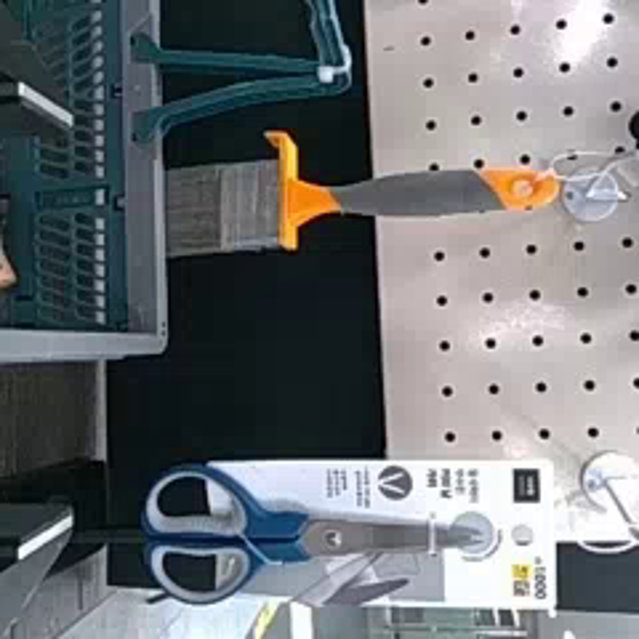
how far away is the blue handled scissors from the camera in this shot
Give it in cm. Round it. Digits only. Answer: 30
